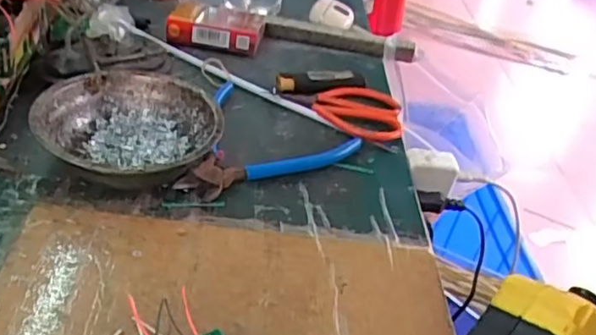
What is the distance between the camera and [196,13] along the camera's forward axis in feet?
2.098

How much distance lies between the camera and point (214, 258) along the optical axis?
370mm

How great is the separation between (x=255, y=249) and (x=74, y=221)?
115 mm

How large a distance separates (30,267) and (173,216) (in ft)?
0.314

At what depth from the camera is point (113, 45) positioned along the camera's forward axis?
1.771 ft

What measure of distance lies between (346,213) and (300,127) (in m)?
0.110

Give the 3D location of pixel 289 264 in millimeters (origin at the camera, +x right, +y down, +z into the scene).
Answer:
(-6, 60, 378)

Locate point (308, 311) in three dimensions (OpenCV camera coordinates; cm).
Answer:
(0.6, 8.3, 35.0)

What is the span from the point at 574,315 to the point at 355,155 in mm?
301

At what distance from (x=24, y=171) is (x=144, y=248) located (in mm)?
112

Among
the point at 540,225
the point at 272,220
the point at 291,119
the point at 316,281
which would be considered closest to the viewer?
the point at 316,281

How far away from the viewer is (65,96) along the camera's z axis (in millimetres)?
431

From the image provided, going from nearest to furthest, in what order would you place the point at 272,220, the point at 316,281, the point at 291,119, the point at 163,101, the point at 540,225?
the point at 316,281 → the point at 272,220 → the point at 163,101 → the point at 291,119 → the point at 540,225

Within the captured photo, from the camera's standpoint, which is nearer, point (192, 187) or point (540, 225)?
point (192, 187)

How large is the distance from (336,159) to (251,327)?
177 mm

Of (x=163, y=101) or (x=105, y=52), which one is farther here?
(x=105, y=52)

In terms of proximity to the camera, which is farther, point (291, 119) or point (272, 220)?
point (291, 119)

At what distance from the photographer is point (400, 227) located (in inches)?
16.87

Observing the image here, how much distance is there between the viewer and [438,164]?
59.9 cm

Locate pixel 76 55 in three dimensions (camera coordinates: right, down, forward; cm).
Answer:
(-18.8, -9.5, 50.5)

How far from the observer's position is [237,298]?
347 mm

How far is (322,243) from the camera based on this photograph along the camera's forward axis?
0.398 m

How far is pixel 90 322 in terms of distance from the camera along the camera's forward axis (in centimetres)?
31.4
